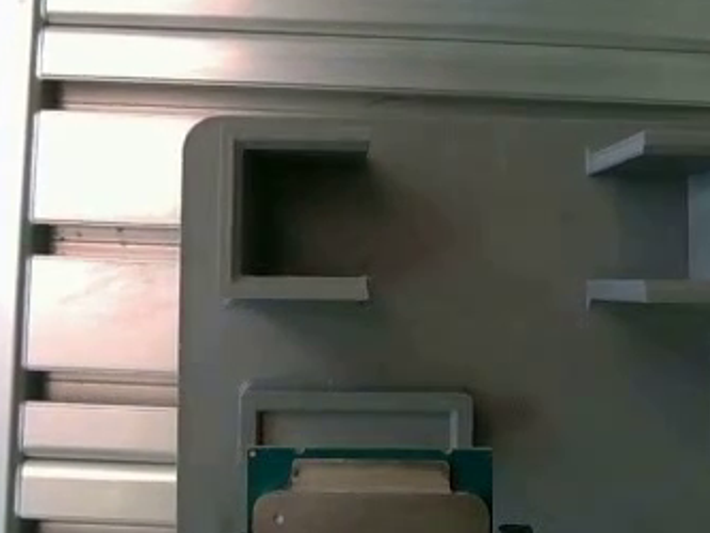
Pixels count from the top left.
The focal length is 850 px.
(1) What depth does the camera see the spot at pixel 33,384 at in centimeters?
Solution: approximately 23.0 centimeters
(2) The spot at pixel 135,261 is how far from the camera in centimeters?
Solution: approximately 23.0 centimeters
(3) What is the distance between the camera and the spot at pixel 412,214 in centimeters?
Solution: approximately 22.6 centimeters
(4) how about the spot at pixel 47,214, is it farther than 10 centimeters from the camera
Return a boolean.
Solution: true
